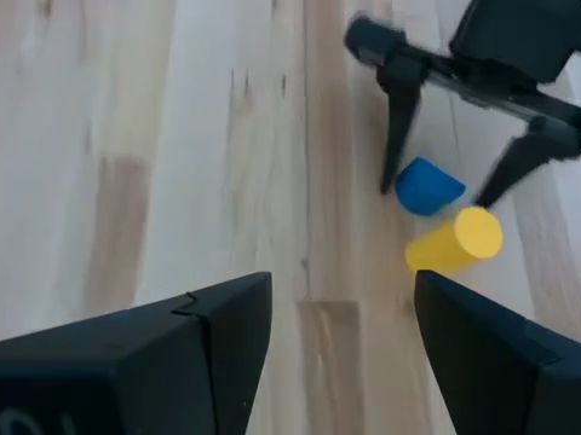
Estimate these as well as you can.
To set a cup down as far from the yellow block at (464, 242) as possible, which side of the image should it go on, left or right?
(A) right
(B) left
Answer: B
From which side should air be blown at the yellow block at (464, 242) to move it away from the photo's middle, left or right?
(A) right
(B) left
Answer: B
